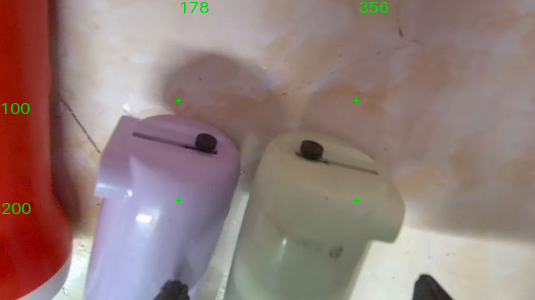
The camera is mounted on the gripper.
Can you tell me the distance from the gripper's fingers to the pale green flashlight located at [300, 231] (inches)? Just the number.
1.1
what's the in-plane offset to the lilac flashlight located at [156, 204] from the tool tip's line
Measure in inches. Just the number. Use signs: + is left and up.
[1.5, 1.1]
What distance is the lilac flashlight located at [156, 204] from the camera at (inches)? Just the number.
3.4
